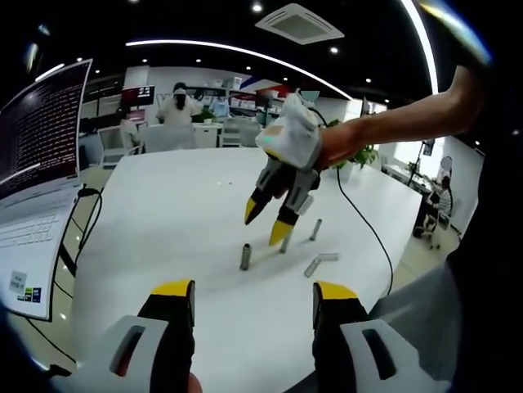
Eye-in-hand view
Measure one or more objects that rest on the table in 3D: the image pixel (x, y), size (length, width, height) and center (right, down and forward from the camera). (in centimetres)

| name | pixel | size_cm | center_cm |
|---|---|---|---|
| small metal cylinder | [247, 250] | [1.5, 0.7, 5.6] | [-2.8, 11.0, 28.7] |

